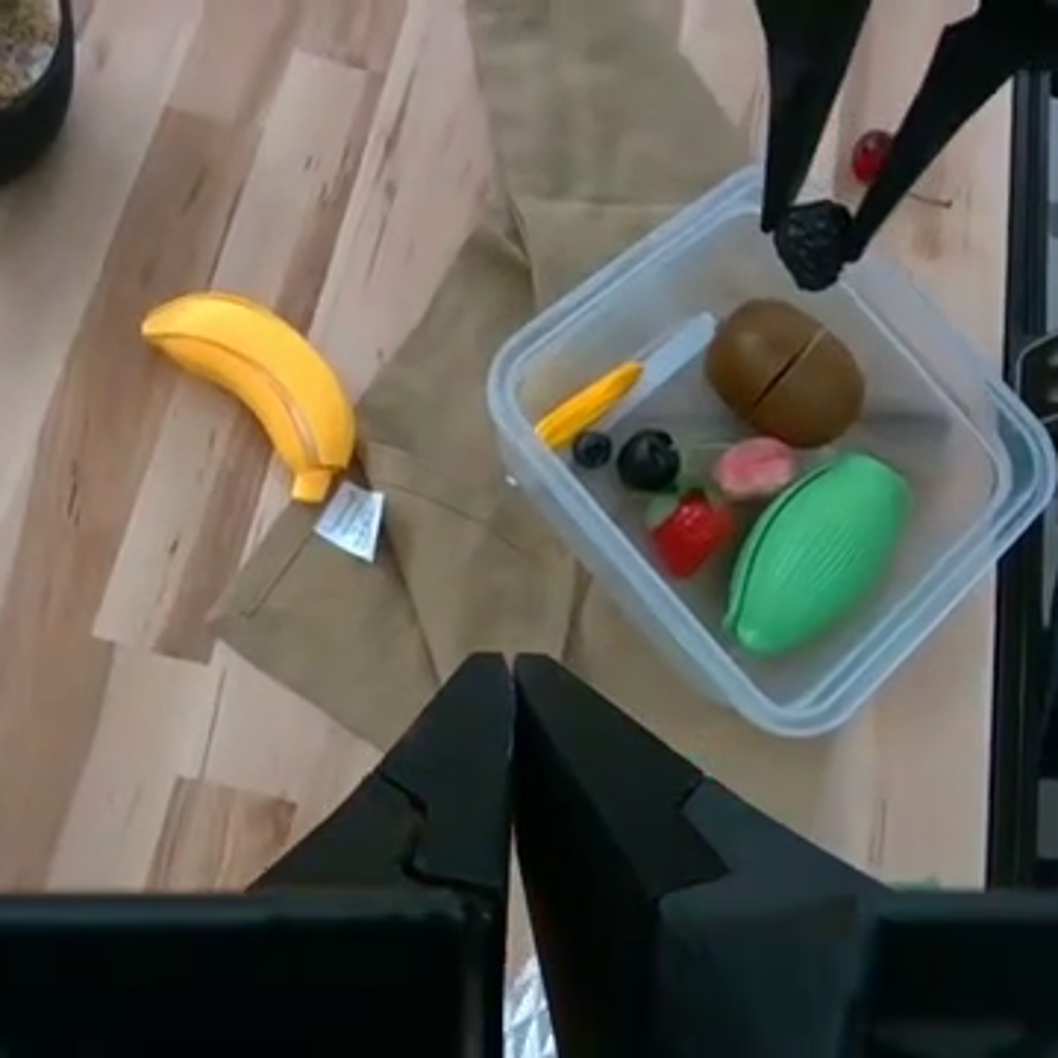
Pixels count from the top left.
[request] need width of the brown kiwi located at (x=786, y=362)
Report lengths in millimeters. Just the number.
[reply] 64
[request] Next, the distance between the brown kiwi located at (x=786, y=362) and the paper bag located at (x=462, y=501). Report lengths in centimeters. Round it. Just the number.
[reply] 14
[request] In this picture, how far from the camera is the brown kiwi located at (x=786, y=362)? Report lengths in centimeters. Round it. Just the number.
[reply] 38
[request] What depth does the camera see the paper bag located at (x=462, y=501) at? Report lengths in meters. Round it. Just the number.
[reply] 0.37
